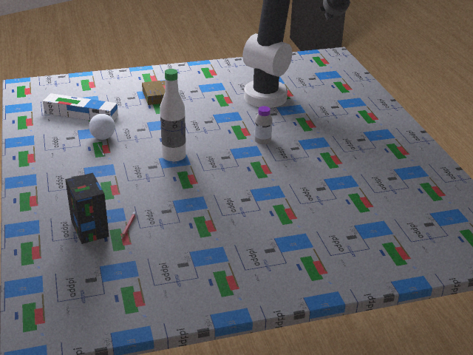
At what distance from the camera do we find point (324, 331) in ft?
7.66

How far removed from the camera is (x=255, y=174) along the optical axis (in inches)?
66.18

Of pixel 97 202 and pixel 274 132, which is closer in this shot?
pixel 97 202

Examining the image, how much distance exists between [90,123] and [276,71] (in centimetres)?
52.4

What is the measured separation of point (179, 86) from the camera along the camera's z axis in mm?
2062

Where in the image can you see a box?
[78,107]

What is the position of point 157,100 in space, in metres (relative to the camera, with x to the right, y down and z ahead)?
(-0.225, -0.219, 1.959)

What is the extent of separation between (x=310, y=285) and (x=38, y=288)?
52.9 cm

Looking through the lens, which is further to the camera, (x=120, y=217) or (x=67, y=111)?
(x=67, y=111)

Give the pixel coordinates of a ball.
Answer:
(102,126)

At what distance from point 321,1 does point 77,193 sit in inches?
115.12

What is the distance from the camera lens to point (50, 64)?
399.6cm

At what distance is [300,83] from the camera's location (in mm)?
2094

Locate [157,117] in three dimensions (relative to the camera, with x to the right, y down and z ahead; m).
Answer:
(-0.217, -0.166, 1.905)

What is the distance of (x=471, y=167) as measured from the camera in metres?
3.19

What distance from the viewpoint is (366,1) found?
16.240 feet

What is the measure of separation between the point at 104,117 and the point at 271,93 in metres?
0.48

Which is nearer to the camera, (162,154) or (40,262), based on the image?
(40,262)

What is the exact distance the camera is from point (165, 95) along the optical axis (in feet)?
5.39
